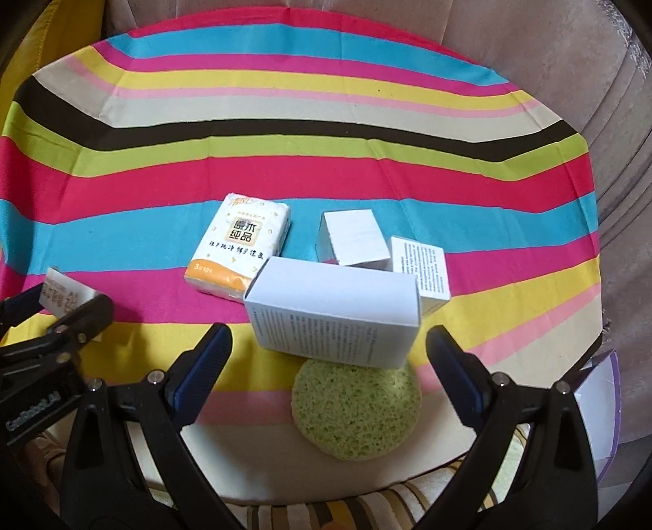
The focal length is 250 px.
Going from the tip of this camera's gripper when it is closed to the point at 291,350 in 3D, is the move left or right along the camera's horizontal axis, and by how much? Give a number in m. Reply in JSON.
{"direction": "left", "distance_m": 0.021}

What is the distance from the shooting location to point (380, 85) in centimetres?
35.6

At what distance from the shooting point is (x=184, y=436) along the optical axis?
0.341 feet

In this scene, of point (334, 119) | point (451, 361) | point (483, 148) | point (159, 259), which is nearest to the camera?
point (451, 361)

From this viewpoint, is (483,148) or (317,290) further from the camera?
(483,148)

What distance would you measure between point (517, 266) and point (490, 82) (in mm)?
453

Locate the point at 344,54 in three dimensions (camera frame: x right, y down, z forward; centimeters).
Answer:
(2.8, -35.7, 34.0)

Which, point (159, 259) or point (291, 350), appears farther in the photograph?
point (159, 259)

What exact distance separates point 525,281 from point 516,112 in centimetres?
36.5

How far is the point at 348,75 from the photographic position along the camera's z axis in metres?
0.347

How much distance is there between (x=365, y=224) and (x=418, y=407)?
0.119 metres

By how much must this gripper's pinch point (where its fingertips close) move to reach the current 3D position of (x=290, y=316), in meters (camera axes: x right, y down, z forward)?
(-0.019, -0.009, -0.018)

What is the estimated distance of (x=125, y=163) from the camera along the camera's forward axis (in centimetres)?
20.3

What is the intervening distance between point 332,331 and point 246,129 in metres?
0.259

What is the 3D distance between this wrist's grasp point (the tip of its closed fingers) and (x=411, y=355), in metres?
0.070

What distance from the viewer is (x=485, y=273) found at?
210 millimetres

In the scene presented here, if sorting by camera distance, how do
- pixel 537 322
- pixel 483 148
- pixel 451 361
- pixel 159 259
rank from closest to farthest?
pixel 451 361 < pixel 159 259 < pixel 537 322 < pixel 483 148

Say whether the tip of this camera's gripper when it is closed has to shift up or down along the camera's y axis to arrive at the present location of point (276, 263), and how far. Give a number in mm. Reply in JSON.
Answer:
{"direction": "up", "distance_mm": 33}

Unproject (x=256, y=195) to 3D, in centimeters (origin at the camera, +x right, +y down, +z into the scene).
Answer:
(-6.4, -5.3, 20.9)

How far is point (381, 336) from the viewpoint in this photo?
0.354 feet

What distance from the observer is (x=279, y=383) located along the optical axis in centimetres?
13.6

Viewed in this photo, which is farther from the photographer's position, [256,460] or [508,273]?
[508,273]

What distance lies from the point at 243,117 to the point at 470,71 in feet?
1.605

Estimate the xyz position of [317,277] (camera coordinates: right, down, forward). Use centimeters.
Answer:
(-0.6, 1.1, 12.5)

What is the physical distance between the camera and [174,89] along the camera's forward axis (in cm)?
25.8

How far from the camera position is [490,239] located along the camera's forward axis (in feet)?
0.778

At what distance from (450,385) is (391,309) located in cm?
4.3
